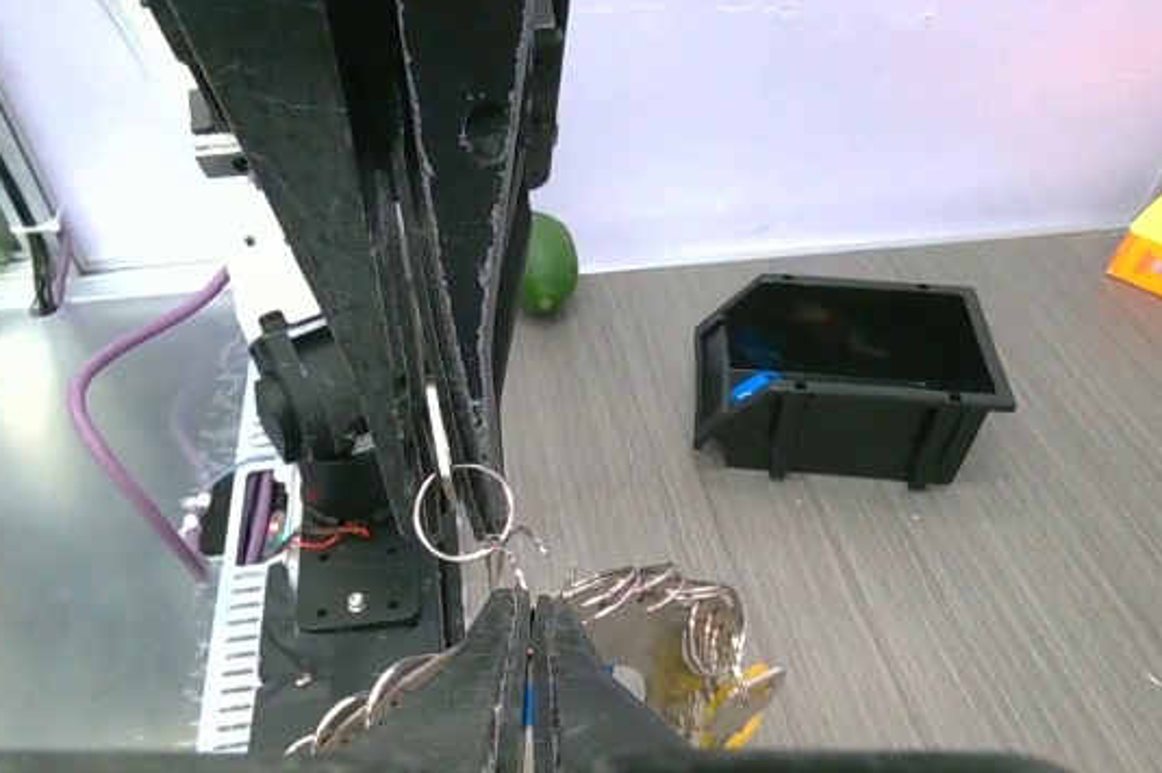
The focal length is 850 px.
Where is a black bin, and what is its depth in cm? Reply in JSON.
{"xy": [806, 352], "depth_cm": 60.1}
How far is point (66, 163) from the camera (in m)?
0.653
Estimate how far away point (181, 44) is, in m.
0.126
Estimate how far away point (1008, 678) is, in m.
0.453
